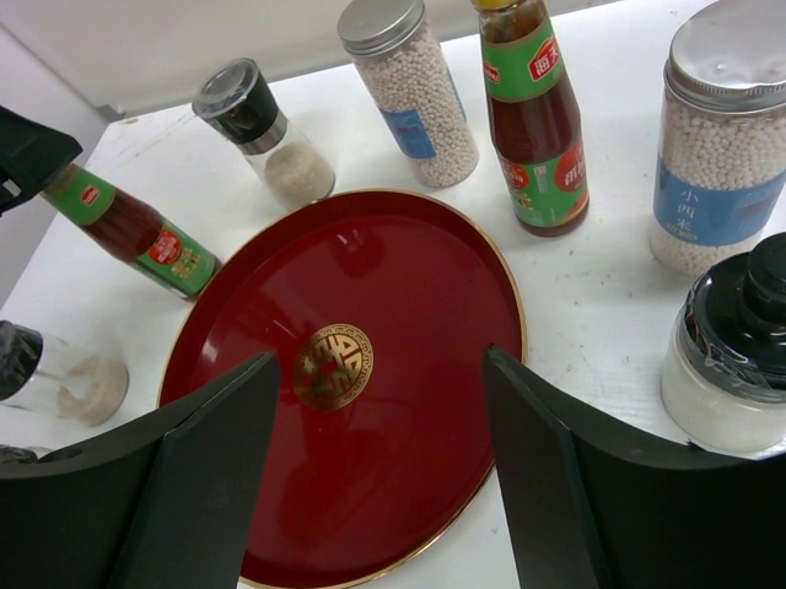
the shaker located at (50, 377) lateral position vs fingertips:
27.7 centimeters left
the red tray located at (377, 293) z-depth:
38.7 centimeters
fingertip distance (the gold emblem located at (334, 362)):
23.0 centimeters
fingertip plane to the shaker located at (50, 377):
12.4 centimeters
